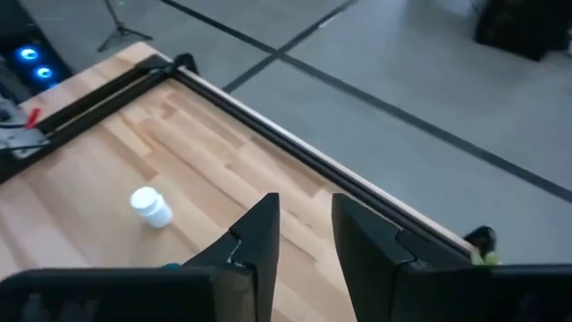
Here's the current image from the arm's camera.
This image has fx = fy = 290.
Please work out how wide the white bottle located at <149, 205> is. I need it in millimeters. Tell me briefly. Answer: The white bottle located at <149, 205>: about 40 millimetres.
